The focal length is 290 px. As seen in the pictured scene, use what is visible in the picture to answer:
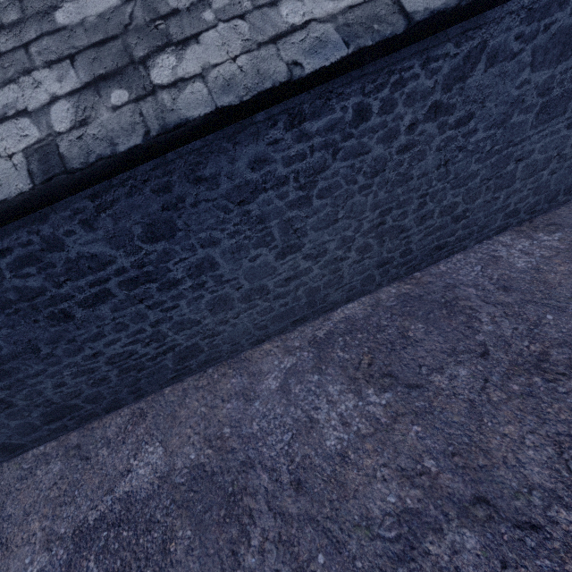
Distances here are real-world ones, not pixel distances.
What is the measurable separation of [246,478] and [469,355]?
107 inches

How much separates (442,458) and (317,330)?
198 centimetres

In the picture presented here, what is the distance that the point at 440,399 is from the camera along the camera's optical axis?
2.91 metres

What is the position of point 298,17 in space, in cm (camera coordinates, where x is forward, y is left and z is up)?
(230, -10, 216)

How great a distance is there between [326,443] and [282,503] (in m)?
0.67

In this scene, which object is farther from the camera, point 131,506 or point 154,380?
point 154,380

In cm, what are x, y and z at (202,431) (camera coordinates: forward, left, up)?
(348, 102, -177)

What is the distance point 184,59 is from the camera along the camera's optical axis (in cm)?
230

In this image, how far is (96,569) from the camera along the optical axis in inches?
110

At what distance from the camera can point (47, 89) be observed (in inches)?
91.0

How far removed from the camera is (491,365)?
298cm

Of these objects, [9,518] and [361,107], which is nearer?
[361,107]

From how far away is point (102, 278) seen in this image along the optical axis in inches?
116

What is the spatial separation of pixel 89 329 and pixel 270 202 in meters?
2.49

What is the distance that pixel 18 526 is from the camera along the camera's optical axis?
11.0 ft

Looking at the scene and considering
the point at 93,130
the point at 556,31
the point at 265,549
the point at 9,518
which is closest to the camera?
the point at 93,130

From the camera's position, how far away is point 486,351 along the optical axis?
310 cm

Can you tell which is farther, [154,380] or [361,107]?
[154,380]

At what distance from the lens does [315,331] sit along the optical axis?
4039 millimetres

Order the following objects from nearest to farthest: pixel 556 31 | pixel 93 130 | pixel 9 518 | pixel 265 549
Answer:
pixel 93 130 < pixel 265 549 < pixel 556 31 < pixel 9 518

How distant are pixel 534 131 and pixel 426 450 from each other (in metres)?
3.81

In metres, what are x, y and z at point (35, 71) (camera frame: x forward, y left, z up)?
(2.33, 2.04, 1.75)

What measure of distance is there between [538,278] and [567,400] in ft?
5.22
